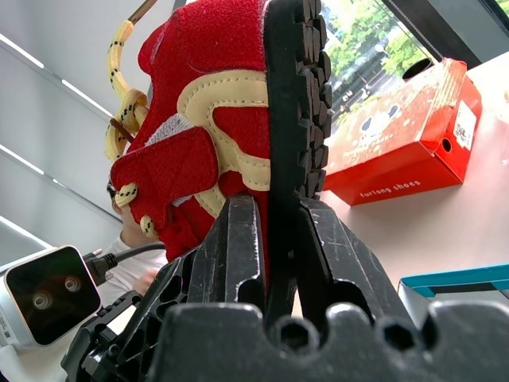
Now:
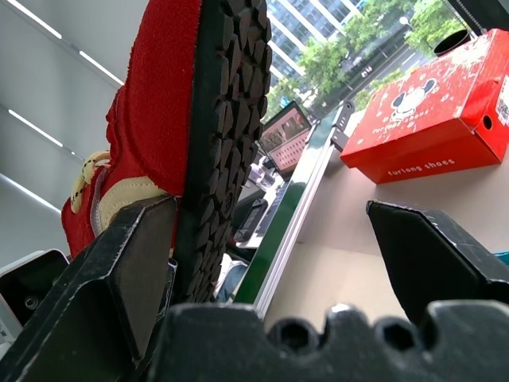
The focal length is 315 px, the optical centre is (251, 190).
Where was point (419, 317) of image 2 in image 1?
on the gripper
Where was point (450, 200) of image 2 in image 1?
[418, 219]
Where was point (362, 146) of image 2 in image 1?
[333, 169]
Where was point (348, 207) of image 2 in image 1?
hidden
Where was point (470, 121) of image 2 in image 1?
[429, 144]
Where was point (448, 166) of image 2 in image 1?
[415, 187]
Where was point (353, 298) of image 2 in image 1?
hidden
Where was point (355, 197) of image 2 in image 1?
hidden
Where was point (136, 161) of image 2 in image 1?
moved
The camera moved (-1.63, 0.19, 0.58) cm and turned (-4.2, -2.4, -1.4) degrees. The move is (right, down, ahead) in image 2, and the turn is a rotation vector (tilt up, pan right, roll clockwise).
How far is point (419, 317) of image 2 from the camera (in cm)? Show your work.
Match in image 1: it moves with the camera, so can't triangulate
Estimated depth ≈ 7.6 cm
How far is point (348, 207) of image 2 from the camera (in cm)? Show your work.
Match in image 1: hidden, so can't triangulate
Estimated depth ≈ 53.5 cm
